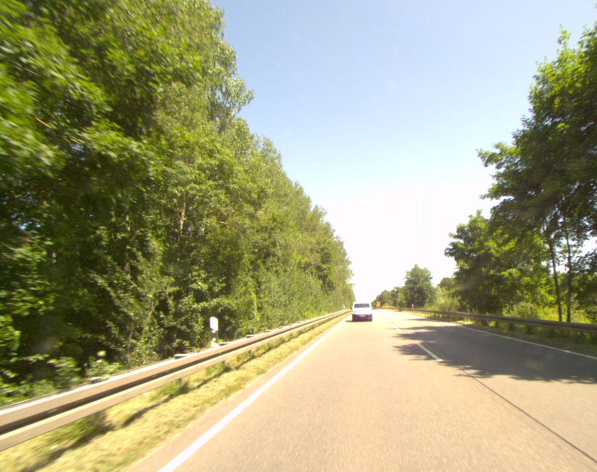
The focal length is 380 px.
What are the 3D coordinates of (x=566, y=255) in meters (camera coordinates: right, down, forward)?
(14.91, 0.88, 18.99)

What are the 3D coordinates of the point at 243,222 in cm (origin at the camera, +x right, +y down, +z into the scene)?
(-234, -55, 1845)

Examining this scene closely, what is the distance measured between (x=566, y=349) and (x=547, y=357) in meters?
1.79

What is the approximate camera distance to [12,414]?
698cm

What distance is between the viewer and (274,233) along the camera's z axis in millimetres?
22994

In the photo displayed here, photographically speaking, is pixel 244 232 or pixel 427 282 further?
pixel 427 282

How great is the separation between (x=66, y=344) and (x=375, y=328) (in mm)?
17889

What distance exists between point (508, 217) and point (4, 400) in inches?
724

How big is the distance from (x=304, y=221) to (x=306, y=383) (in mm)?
41106

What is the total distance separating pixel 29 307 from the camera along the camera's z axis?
7499 mm

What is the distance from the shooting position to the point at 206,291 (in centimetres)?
1443

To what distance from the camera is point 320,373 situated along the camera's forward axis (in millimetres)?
8636

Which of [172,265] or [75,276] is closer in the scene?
[75,276]

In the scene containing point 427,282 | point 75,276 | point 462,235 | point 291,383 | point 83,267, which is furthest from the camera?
point 427,282

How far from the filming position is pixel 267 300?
21.8 meters

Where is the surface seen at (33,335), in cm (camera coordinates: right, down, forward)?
(-527, 208, 843)

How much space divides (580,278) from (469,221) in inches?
603

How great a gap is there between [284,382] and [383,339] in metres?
9.39

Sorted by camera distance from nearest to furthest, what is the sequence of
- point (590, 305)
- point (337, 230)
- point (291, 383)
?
point (291, 383), point (590, 305), point (337, 230)

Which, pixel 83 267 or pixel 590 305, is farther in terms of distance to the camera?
pixel 590 305

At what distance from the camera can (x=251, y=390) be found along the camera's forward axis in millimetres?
7384

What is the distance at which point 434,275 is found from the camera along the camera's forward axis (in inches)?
2669

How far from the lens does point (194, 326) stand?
1422 centimetres
